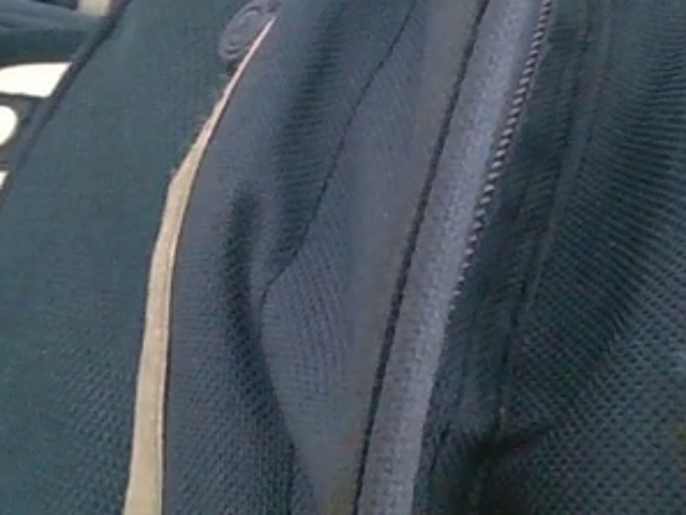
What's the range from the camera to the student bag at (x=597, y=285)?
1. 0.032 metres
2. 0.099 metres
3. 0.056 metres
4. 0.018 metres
2
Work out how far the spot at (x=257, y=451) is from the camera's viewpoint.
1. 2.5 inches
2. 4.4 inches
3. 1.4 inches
2
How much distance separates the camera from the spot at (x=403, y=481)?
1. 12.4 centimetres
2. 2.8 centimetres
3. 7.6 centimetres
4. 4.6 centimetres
3
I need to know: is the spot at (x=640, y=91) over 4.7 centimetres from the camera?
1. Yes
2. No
1
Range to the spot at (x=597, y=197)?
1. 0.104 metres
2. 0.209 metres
1
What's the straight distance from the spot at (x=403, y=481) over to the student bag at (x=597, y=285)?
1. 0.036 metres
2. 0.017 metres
1
